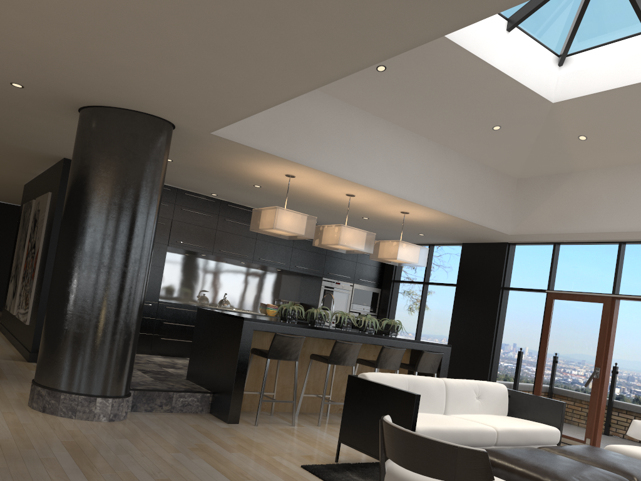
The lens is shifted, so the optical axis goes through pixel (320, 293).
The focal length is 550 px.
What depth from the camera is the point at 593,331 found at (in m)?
7.27

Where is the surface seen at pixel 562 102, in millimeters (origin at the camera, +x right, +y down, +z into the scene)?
(2663, -2102, 6083)

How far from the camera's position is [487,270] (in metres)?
8.74

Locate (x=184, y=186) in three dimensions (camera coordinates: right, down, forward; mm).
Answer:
(-1993, -1559, 8090)

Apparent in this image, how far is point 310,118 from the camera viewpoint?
19.1 ft

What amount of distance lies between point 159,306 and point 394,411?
4983mm

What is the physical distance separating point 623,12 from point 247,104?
3.82 meters

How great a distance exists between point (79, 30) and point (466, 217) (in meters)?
5.25

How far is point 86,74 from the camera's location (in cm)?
417

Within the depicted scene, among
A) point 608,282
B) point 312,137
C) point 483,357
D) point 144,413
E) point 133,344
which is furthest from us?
point 483,357

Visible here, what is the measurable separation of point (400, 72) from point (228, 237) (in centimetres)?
410

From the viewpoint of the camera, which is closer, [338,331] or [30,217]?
[338,331]

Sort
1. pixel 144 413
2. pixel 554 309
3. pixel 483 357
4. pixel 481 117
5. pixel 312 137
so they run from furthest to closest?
pixel 483 357 > pixel 554 309 > pixel 481 117 > pixel 312 137 > pixel 144 413

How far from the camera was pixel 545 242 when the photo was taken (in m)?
8.04

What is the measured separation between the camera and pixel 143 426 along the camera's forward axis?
16.0 feet

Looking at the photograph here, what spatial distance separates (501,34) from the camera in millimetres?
5489

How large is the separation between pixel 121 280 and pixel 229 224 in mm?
4015

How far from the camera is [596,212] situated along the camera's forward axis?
6.90 m

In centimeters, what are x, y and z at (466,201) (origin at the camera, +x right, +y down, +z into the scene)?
(193, -121, 732)

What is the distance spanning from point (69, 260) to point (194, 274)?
170 inches

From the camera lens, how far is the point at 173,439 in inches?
181

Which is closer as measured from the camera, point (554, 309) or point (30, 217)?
point (554, 309)

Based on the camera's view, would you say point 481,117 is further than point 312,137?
Yes
